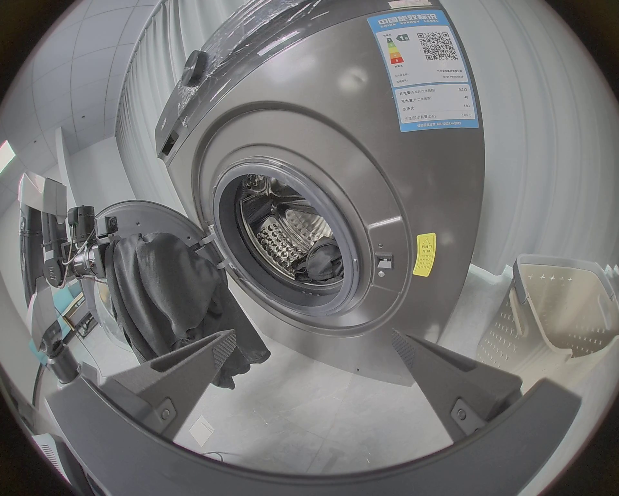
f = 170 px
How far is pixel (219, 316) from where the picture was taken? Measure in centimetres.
Approx. 27.3 cm
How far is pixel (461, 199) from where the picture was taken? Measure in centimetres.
Approx. 11.3 cm
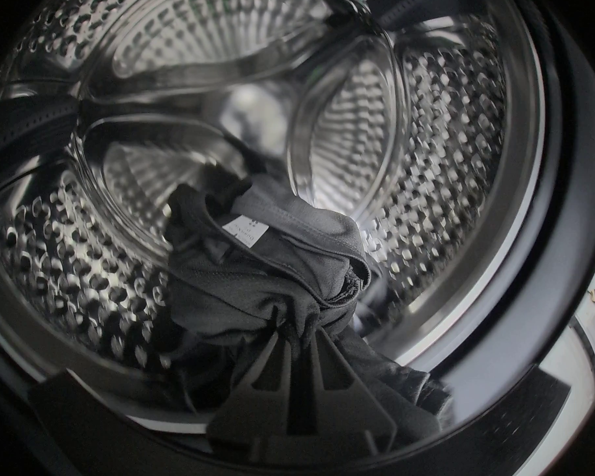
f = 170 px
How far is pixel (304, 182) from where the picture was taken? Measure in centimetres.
Approx. 22.4 cm
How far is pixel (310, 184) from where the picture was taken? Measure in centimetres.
Approx. 22.9 cm
